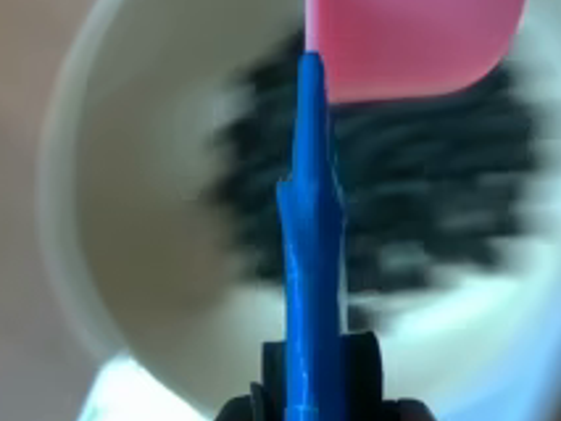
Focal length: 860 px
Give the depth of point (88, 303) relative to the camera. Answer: 24.7 cm.
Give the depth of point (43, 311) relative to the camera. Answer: 38.8 cm.
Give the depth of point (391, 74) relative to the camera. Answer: 13.3 cm.
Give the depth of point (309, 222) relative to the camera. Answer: 9.2 cm.
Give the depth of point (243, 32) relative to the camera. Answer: 29.5 cm.
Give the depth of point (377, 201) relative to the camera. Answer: 27.0 cm.
